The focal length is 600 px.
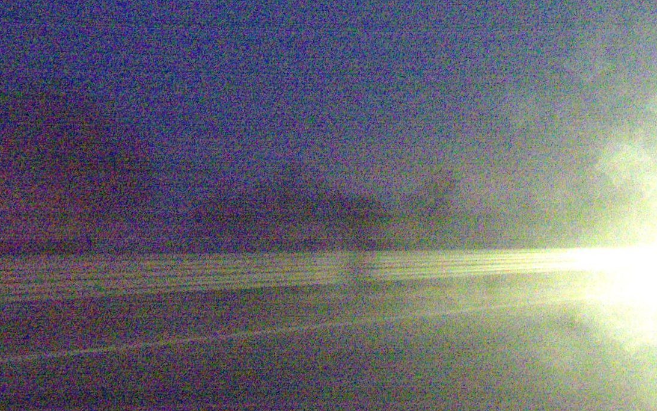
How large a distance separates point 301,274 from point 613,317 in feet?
21.9

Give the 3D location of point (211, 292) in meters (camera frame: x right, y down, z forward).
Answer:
(-2.58, 1.90, 13.78)

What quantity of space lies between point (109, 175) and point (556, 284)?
5505cm

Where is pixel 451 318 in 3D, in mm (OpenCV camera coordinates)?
(2226, 1965, 10560)

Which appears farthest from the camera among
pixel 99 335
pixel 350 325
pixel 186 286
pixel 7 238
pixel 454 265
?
pixel 454 265

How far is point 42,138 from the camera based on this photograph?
5313 centimetres

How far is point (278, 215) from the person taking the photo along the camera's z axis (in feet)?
57.1

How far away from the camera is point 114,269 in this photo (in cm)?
1152

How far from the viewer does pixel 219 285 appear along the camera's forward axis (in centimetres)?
1250

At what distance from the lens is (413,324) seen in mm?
9771

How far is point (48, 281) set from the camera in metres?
10.9

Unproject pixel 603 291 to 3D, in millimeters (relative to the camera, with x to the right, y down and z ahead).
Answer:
(7479, 2229, 15369)

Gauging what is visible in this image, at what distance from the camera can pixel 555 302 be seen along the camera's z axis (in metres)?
12.8

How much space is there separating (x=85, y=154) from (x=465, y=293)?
47.1 metres

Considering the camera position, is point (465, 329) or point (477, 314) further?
point (477, 314)

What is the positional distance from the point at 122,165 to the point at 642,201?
5214cm

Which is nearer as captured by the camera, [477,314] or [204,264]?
[477,314]

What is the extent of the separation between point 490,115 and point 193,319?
9.69 meters

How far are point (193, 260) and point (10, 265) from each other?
3.07 metres

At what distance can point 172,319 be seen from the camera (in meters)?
11.2

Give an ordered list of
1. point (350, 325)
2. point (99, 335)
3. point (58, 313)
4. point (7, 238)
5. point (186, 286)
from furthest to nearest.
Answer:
1. point (7, 238)
2. point (186, 286)
3. point (58, 313)
4. point (350, 325)
5. point (99, 335)

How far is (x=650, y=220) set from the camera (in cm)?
2890

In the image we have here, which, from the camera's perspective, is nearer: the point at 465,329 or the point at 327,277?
the point at 465,329
